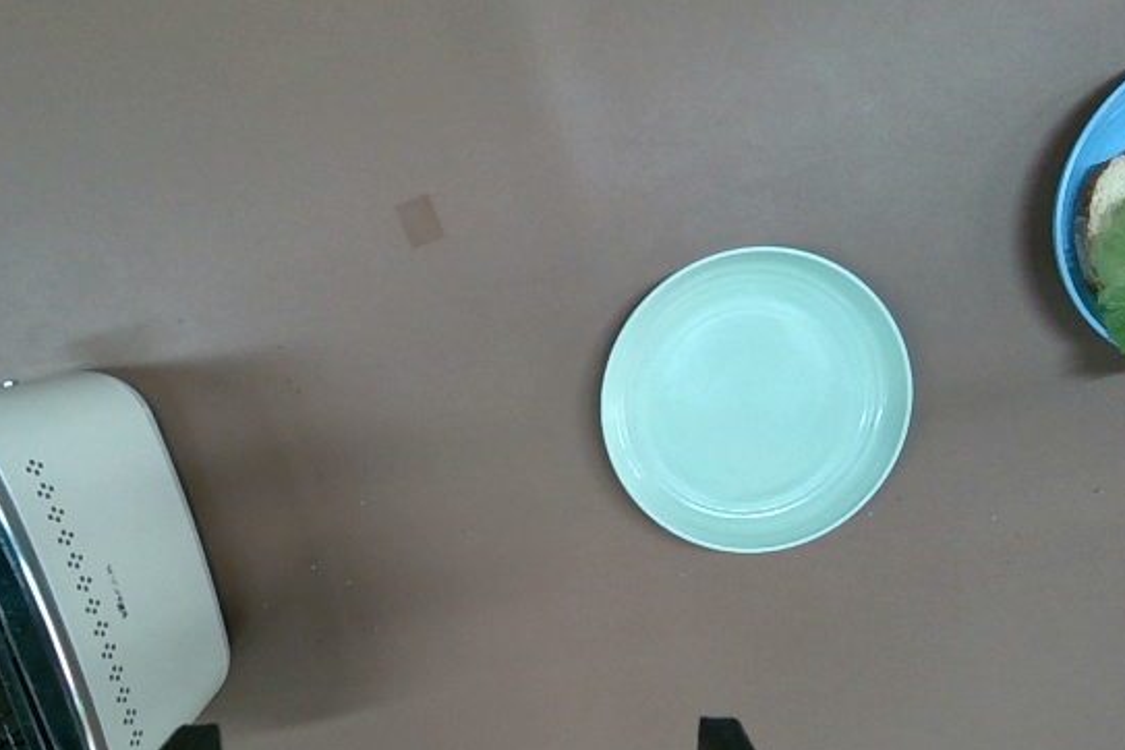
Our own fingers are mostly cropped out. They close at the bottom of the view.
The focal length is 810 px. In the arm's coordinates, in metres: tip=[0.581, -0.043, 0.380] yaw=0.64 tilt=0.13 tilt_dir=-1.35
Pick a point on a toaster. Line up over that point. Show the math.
Toaster: pixel (23, 545)
Going straight down, the gripper lands at: (530, 410)
Offset right in the image ≈ -0.242 m
Offset up in the image ≈ -0.033 m
Image right, in the arm's axes = (cos(yaw), sin(yaw)) = (cos(0.64), sin(0.64)) = (0.802, 0.597)
Image up, in the arm's axes = (-sin(yaw), cos(yaw)) = (-0.597, 0.802)
Move = offset right × image right + offset up × image up = -0.242 × (0.802, 0.597) + (-0.033) × (-0.597, 0.802) = (-0.174, -0.171) m
New position = tip + move = (0.581, -0.043) + (-0.174, -0.171) = (0.407, -0.214) m
Distance to move = √((-0.174)² + (-0.171)²) = 0.244 m
Lined up before moving (within 0.02 m)? 0.244 ≥ 0.02, so no
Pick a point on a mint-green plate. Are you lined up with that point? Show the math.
Mint-green plate: pixel (755, 386)
Going straight down, the gripper lands at: (530, 410)
Offset right in the image ≈ 0.148 m
Offset up in the image ≈ 0.016 m
Image right, in the arm's axes = (cos(yaw), sin(yaw)) = (cos(0.64), sin(0.64)) = (0.802, 0.597)
Image up, in the arm's axes = (-sin(yaw), cos(yaw)) = (-0.597, 0.802)
Move = offset right × image right + offset up × image up = 0.148 × (0.802, 0.597) + 0.016 × (-0.597, 0.802) = (0.109, 0.101) m
New position = tip + move = (0.581, -0.043) + (0.109, 0.101) = (0.690, 0.058) m
Distance to move = √(0.109² + 0.101²) = 0.149 m
Lined up (within 0.02 m)? 0.149 ≥ 0.02, so no
